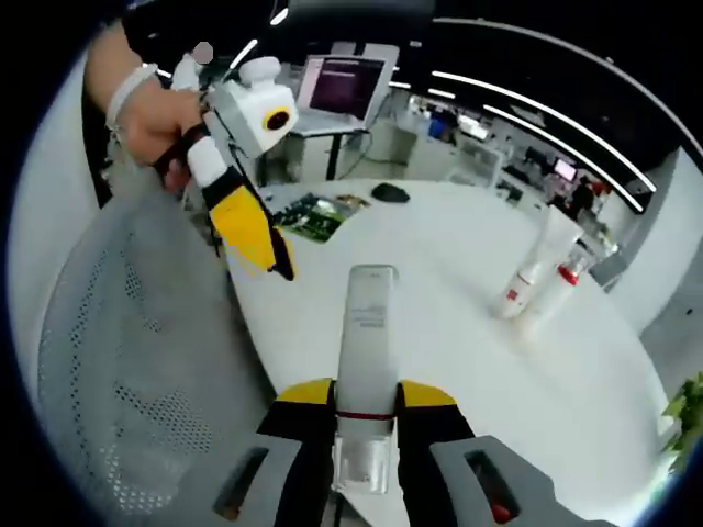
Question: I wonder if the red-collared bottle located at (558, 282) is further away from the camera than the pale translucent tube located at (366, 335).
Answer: Yes.

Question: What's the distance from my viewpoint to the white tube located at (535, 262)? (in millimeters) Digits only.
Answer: 262

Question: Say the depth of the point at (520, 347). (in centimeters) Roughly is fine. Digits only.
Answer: 29

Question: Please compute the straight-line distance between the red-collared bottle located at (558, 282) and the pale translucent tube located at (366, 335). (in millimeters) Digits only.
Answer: 305

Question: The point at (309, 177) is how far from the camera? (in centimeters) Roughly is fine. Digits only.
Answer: 195

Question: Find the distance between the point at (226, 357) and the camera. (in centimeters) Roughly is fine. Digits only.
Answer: 19

